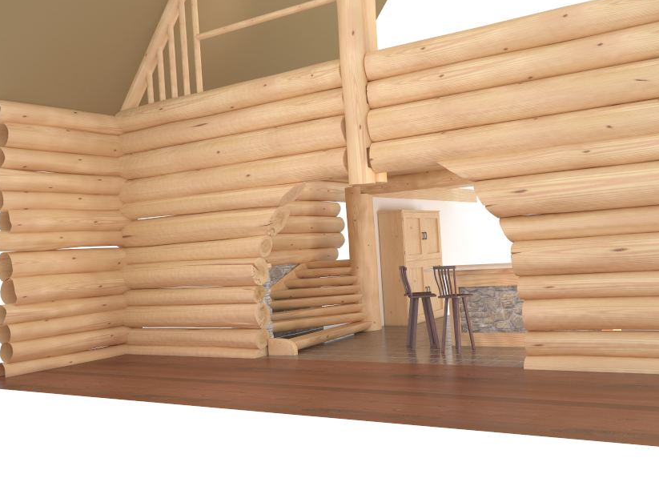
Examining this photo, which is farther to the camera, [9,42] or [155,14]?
[155,14]

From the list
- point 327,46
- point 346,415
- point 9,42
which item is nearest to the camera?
point 346,415

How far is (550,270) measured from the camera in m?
8.84

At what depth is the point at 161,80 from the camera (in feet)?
42.0

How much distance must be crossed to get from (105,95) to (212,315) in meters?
4.45

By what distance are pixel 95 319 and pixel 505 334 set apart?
280 inches

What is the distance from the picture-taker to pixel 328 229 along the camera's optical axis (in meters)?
15.6

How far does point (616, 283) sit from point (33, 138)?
9194 millimetres

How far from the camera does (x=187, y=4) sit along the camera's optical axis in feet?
42.2

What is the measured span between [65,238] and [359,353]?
541 cm

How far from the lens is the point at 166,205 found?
12625 mm

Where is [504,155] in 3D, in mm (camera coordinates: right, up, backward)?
(2269, 1186, -9165)

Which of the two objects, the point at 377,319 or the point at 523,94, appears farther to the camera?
the point at 377,319

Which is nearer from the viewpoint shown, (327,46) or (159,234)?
(159,234)

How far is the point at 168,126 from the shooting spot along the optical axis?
12579 millimetres

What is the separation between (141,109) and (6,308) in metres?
4.15

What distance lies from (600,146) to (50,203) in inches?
344

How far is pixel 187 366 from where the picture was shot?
36.6 feet

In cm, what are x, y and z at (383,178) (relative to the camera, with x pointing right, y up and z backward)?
(82, 102, -1065)

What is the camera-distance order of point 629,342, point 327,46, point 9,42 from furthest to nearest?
point 327,46 → point 9,42 → point 629,342

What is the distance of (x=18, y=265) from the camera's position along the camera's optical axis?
1157 cm

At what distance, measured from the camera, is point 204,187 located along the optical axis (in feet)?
39.6

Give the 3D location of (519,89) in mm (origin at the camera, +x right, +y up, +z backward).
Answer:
(2415, 2007, -8974)
